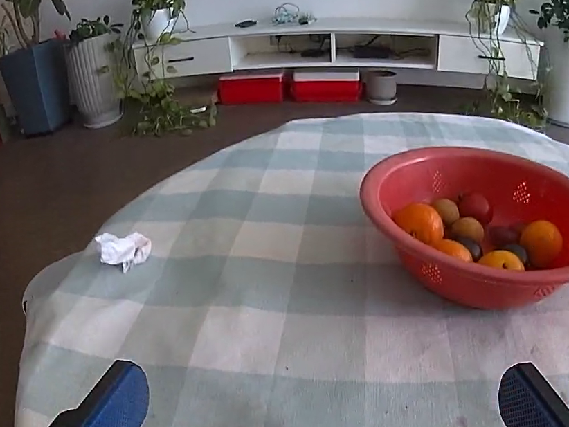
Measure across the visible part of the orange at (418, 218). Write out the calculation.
Physical size: about 3.6 cm
Edges: (402, 208), (443, 235)
Apparent size = sqrt((443 - 402)^2 + (235 - 208)^2) = 49 px
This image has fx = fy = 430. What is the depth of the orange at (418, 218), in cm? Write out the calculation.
Depth = focal length * physical size / apparent size = 430 * 3.6 / 49 = 31.6 cm
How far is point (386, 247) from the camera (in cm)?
34.3
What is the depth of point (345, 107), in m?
2.382
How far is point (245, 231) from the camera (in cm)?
36.7
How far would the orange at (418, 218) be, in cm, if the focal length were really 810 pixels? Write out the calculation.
Depth = focal length * physical size / apparent size = 810 * 3.6 / 49 = 59.5 cm
